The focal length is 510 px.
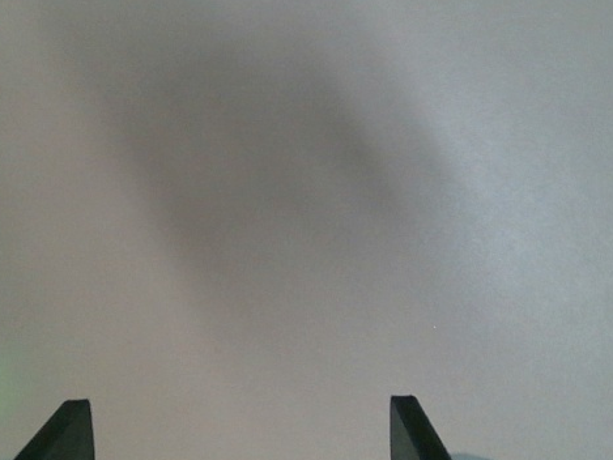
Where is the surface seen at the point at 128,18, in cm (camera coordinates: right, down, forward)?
(-17.4, -20.7, 48.0)

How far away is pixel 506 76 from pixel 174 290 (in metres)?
0.363

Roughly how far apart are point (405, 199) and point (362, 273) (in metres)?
0.078

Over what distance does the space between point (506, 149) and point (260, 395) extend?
32.2cm

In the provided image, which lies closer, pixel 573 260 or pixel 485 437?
pixel 573 260

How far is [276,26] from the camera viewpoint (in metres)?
0.451

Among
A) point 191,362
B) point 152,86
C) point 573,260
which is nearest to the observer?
point 573,260

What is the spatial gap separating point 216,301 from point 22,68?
32.2cm

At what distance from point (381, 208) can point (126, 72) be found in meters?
0.283

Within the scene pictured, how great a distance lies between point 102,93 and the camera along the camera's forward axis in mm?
497

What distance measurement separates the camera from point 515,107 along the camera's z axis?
0.419m

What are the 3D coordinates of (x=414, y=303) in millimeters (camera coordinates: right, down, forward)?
(96, 66, 458)

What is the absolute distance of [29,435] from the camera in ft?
1.891

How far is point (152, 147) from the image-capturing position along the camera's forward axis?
0.493 m

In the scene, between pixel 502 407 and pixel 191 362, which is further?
pixel 191 362

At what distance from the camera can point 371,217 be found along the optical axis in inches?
17.96

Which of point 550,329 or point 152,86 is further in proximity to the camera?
point 152,86

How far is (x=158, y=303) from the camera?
0.515 metres

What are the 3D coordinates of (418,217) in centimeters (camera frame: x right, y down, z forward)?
(9.7, -1.1, 44.8)

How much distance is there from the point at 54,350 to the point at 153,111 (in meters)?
0.293

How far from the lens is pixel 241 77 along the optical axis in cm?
46.4

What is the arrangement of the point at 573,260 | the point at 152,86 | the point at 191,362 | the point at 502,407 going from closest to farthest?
1. the point at 573,260
2. the point at 502,407
3. the point at 152,86
4. the point at 191,362

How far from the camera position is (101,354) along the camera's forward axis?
1.768ft
